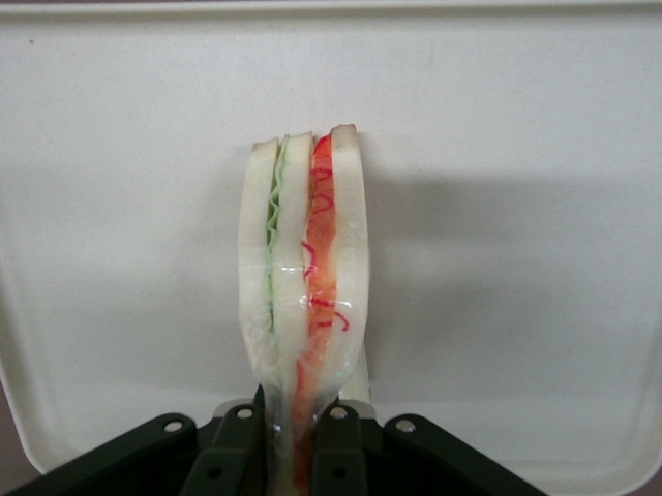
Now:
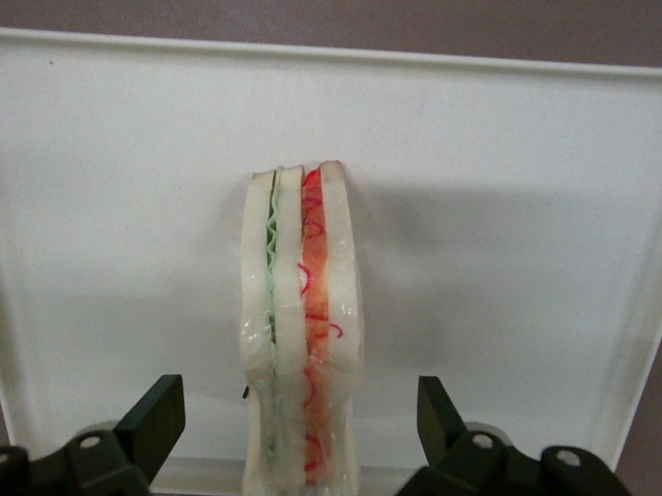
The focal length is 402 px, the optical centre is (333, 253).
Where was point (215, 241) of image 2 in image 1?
[216, 224]
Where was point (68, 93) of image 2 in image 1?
[52, 73]
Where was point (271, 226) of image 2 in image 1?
[273, 200]
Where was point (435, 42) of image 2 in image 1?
out of view
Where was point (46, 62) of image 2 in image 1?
[25, 41]
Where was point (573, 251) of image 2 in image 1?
[608, 213]
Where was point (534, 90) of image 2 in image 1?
[556, 32]
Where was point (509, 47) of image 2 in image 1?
out of view
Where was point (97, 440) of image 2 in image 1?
on the gripper
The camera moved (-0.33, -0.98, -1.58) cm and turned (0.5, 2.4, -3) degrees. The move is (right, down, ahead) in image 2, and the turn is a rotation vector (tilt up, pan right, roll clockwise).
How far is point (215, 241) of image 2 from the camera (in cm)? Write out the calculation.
Same point in image 1: (216, 224)
Lens distortion: small
Without the rotation = (216, 224) rotated by (-0.5, -2.4, 3) degrees = (199, 221)
Shift in y = 221 - 241 = -20 px
Pixels from centre = 221 - 253 = -32 px
Depth = (focal length * move down - pixels from centre * move ahead) / shift = (402 * (-0.98) - (-32) * (-1.58)) / (-20) = (-393.96 - 50.56) / (-20) = -444.52 / (-20) = 22.2 cm
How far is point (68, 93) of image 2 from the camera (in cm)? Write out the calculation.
Same point in image 1: (52, 73)
Lens distortion: small
Without the rotation = (52, 73) rotated by (-0.5, -2.4, 3) degrees = (38, 57)
Shift in y = 57 - 93 = -36 px
Pixels from centre = 57 - 253 = -196 px
Depth = (focal length * move down - pixels from centre * move ahead) / shift = (402 * (-0.98) - (-196) * (-1.58)) / (-36) = (-393.96 - 309.68) / (-36) = -703.64 / (-36) = 19.5 cm
